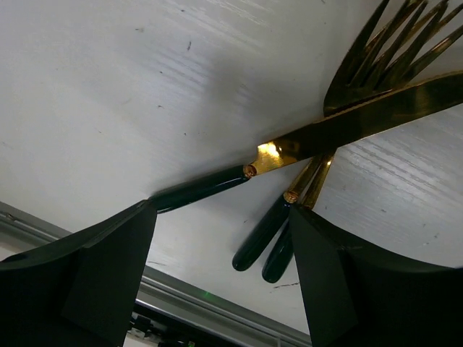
If the teal handle seen at (x=181, y=195) tows the fork seen at (x=365, y=75) behind it, which way is the pair heading in the image, right or left?
[A] left
[B] right
[A] left
Sorting the teal handle seen at (x=181, y=195) and the fork seen at (x=365, y=75) by pixel row counted from the top, smallest first, which ends up first in the list: the teal handle seen at (x=181, y=195) or the fork seen at (x=365, y=75)?
[A] the teal handle
[B] the fork
[B] the fork
Does nudging the fork seen at (x=365, y=75) on its left side, as the camera sees it, move it closer or farther, relative to the teal handle seen at (x=181, y=195)?
[A] closer
[B] farther
[B] farther
